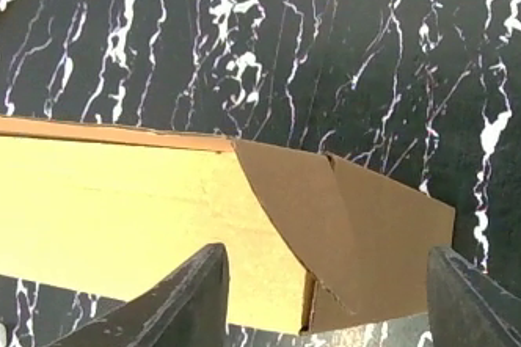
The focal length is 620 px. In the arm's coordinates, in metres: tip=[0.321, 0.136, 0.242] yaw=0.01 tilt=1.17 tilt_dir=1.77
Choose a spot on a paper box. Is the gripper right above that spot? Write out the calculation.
Paper box: at (21, 198)
Going straight down, the gripper lands at: (492, 301)
Gap right in the picture ≈ -0.163 m
Gap up in the picture ≈ 0.038 m
Picture right, in the arm's axes = (cos(yaw), sin(yaw)) = (cos(0.01), sin(0.01)) = (1.000, 0.010)
Picture up, in the arm's axes = (-sin(yaw), cos(yaw)) = (-0.010, 1.000)
Move = gap right · picture right + gap up · picture up = -0.163 · (1.000, 0.010) + 0.038 · (-0.010, 1.000) = (-0.163, 0.036) m
Target = tip + move = (0.321, 0.136) + (-0.163, 0.036) = (0.158, 0.172) m
Length of the move = √((-0.163)² + 0.036²) = 0.167 m
Lined up (within 0.02 m)? 0.167 ≥ 0.02, so no
